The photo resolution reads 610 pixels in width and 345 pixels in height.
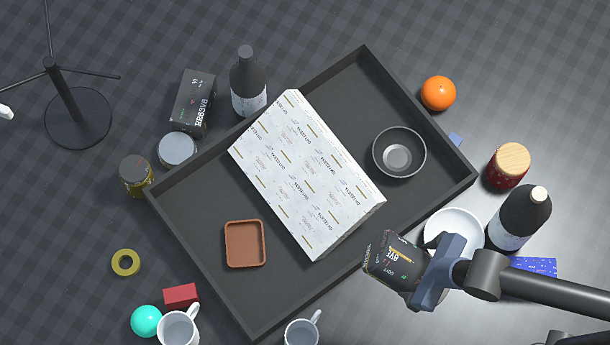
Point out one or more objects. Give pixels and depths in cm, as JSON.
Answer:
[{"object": "can", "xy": [175, 148], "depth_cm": 217.7}]

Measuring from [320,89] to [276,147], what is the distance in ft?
0.737

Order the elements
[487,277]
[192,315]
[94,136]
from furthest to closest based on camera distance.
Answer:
[94,136] → [192,315] → [487,277]

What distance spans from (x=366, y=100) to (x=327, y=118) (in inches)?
3.94

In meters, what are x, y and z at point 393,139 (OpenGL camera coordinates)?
(0.196, 0.075, -2.215)

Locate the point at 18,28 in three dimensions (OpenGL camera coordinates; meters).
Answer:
(-0.662, 0.333, -2.297)

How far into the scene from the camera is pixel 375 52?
221.6cm

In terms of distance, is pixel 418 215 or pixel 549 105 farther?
pixel 549 105

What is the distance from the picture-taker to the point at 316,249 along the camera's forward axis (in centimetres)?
208.6

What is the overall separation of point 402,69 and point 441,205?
13.60 inches

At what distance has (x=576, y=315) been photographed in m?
2.116

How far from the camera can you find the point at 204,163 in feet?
7.194

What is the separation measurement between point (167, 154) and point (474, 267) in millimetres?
874

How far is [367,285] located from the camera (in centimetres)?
212.6

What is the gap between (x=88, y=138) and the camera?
2.202 meters

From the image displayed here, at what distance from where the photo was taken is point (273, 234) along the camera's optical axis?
2154 millimetres

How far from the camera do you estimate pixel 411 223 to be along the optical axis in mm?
2094
